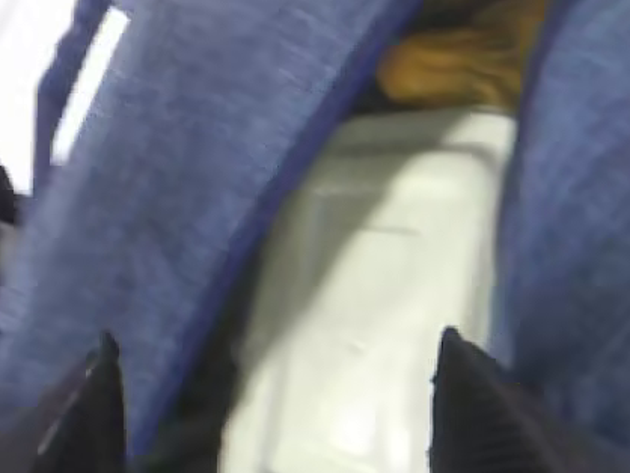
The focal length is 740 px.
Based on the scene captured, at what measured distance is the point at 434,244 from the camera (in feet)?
0.677

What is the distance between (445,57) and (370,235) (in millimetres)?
59

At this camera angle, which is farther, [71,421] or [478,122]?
[478,122]

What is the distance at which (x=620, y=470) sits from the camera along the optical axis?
8.4 cm

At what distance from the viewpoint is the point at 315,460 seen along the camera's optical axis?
0.222 meters

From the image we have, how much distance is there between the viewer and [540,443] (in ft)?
0.288

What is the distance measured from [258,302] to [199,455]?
59 mm

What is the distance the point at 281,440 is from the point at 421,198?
88 millimetres

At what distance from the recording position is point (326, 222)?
0.765 ft

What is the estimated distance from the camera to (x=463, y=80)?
0.224 meters

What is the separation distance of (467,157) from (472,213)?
0.052ft

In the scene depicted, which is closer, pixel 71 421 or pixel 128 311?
pixel 71 421

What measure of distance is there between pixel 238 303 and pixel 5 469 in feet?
0.571

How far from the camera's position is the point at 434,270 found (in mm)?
205

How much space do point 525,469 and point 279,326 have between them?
159 millimetres

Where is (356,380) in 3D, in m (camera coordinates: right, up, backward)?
(0.012, -0.042, -0.217)

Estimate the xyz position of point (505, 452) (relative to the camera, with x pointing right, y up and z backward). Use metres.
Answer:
(0.023, -0.026, -0.090)

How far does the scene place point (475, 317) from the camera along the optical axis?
194mm

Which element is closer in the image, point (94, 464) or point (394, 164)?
point (94, 464)

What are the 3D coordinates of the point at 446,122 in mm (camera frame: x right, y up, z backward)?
(38, 33, -214)

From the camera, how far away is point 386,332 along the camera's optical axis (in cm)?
21.3
